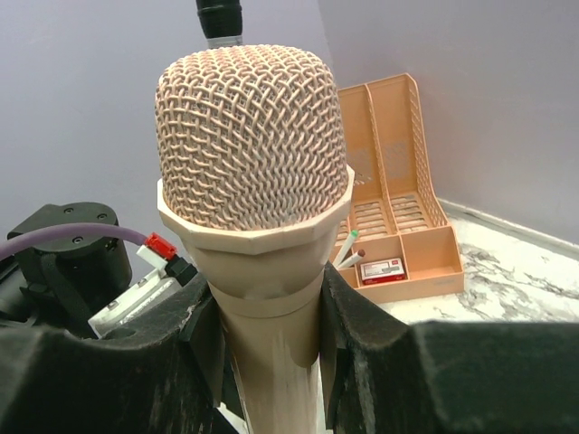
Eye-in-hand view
[request] Tell me the distance between the camera and the spot at (85, 138). Use a full sentence.
[reply] The estimated depth of the spot at (85, 138) from the camera is 62.9 centimetres.
[request] Is the spot at (194, 350) nearer to the camera than the spot at (288, 114), or the other way round? Use a full sentence.
[reply] Comparing the spot at (288, 114) and the spot at (194, 350), the smaller distance from the camera belongs to the spot at (288, 114).
[request] In the actual world, the spot at (458, 23) is how far from the spot at (64, 27)? Use a full sentence.
[reply] The 3D distance between the spot at (458, 23) and the spot at (64, 27) comes to 63.2 centimetres.
[request] Give me the range from the camera to the spot at (90, 266). Use a full sentence.
[reply] The estimated depth of the spot at (90, 266) from the camera is 23.8 centimetres.
[request] What's the distance between the spot at (288, 114) and the spot at (85, 138)? Use a full sentence.
[reply] Between the spot at (288, 114) and the spot at (85, 138), the distance is 68.4 centimetres.
[request] Compute the depth of the spot at (535, 273) in camera coordinates. Use a full sentence.
[reply] From the lens, the spot at (535, 273) is about 55.7 centimetres away.
